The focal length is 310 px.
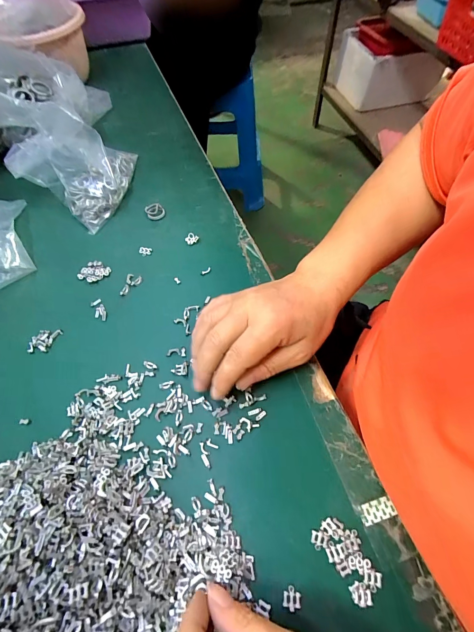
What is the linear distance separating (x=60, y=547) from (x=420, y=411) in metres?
0.239

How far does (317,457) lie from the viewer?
0.244 m

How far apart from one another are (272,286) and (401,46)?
1.452 metres

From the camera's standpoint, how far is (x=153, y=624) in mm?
195

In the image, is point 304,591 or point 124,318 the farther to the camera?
point 124,318

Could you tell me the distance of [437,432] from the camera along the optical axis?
0.165 meters

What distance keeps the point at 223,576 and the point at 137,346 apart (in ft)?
0.613

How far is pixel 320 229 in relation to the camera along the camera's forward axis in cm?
135.6

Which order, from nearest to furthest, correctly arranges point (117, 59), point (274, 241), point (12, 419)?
1. point (12, 419)
2. point (117, 59)
3. point (274, 241)

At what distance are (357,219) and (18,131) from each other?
0.439 m

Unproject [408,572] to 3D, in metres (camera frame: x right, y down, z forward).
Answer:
(0.114, 0.170, 0.208)

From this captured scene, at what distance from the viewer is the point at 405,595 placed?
0.659 ft

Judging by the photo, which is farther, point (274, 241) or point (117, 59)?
point (274, 241)

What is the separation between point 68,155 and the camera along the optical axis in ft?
1.205

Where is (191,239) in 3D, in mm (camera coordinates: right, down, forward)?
(-51, -88, 356)

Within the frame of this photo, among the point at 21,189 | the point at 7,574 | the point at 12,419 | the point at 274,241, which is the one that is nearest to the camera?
the point at 7,574

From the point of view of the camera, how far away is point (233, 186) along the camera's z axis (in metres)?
1.377

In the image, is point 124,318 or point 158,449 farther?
point 124,318

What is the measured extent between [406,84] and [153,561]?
1.657 m

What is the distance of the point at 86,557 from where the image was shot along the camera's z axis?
20.4cm

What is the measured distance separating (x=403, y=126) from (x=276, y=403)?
5.367 feet

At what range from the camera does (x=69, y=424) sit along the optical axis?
259mm

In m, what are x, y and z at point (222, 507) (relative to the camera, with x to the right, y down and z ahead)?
(-0.011, 0.139, 0.227)
